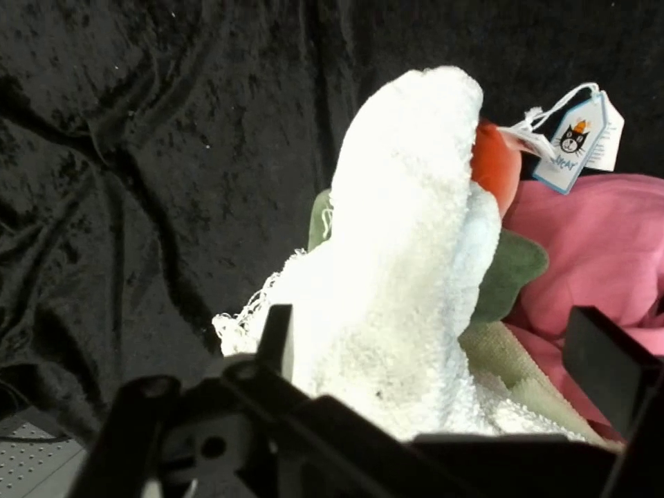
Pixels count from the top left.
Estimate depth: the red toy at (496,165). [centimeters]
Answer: 23.6 centimeters from the camera.
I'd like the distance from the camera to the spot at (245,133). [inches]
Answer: It's 13.7 inches away.
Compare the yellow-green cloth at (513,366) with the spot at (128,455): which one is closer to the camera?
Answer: That's the spot at (128,455).
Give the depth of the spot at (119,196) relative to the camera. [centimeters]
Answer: The camera is 38.9 centimeters from the spot at (119,196).
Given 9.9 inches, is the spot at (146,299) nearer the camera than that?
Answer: no
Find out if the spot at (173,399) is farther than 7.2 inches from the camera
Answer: no
